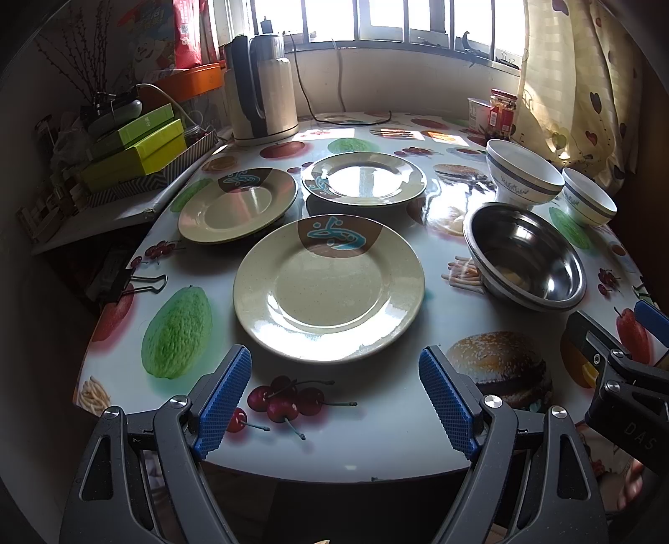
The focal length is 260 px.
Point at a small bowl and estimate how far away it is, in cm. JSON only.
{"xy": [526, 178], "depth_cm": 19.8}
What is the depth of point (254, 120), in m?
0.410
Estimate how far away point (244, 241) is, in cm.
25.2
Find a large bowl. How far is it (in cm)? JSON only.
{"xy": [528, 265], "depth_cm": 19.9}
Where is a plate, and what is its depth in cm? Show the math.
Position in the image: (326, 289)
Edges: (233, 289), (424, 289)
Size in pixels = 424 - 233 = 191 px
True size ≈ 14.7 cm
Depth = focal length × true size / size in pixels = 260 × 14.7 / 191 = 20.0 cm
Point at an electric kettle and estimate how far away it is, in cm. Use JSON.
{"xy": [270, 80], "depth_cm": 36.3}
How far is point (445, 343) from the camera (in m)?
0.164
